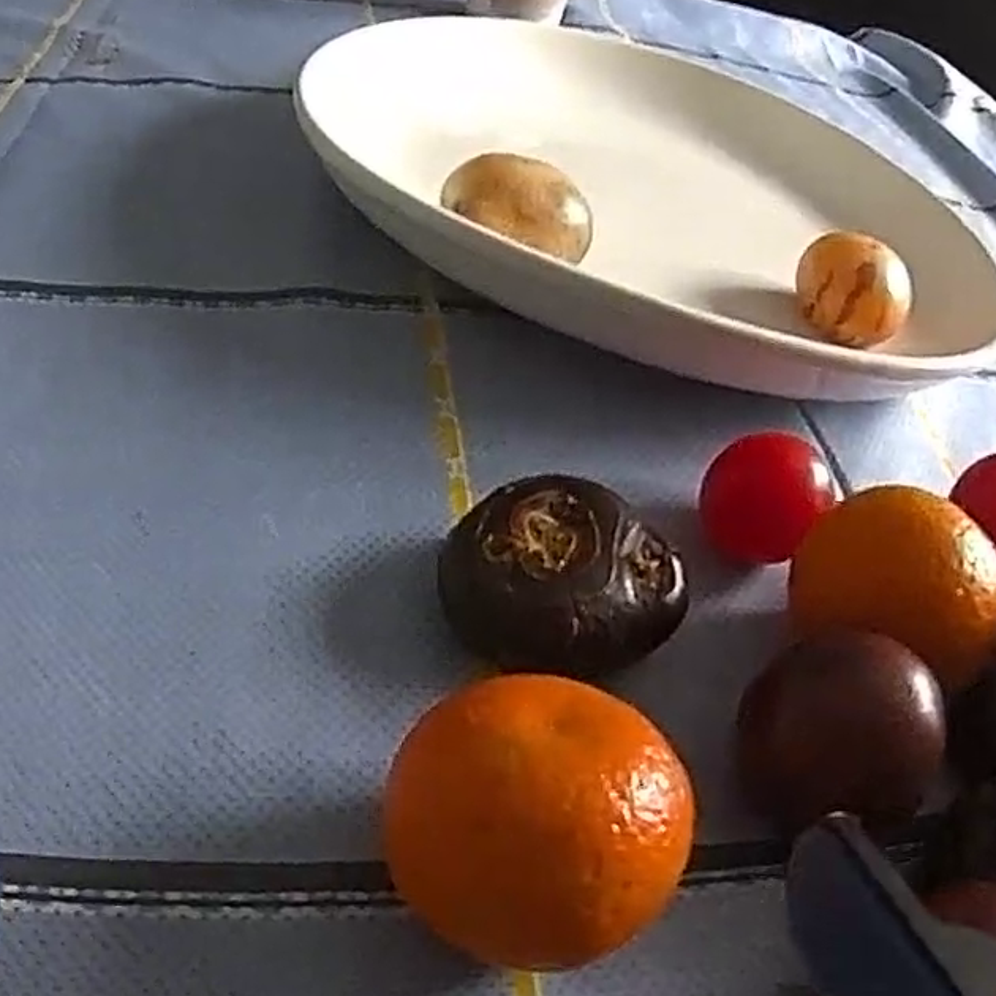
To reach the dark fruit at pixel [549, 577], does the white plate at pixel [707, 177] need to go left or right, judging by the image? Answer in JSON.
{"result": "left"}

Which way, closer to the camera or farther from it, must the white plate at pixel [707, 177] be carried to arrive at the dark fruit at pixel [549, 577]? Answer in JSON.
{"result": "closer"}

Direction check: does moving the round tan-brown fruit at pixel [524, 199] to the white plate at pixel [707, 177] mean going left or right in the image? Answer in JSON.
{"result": "right"}

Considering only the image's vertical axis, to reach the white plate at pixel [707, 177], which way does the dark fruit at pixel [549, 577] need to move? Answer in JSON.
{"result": "up"}

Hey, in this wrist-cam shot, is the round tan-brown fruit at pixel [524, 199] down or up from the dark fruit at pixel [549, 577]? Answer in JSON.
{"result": "up"}

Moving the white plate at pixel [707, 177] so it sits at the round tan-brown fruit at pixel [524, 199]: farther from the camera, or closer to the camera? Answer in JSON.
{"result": "closer"}

